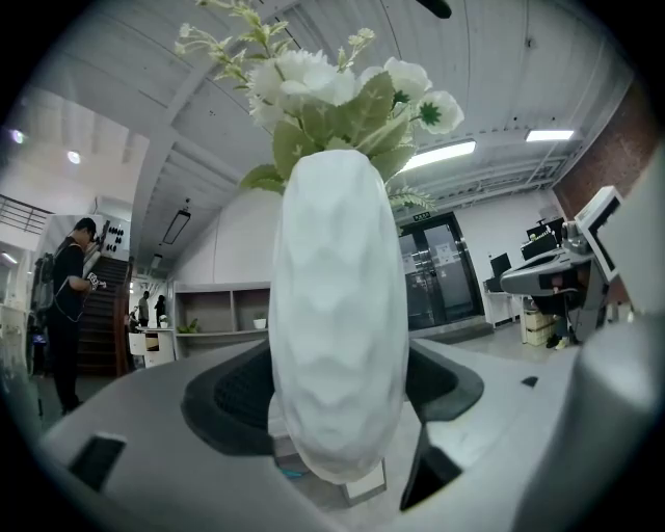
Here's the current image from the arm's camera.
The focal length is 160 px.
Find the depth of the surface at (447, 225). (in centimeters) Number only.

297.6

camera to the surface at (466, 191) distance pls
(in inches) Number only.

100.3

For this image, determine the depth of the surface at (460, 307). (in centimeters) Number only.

266.3

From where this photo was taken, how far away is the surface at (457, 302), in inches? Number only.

106.4

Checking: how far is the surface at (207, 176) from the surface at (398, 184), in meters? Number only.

2.762

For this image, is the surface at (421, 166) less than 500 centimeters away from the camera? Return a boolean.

True

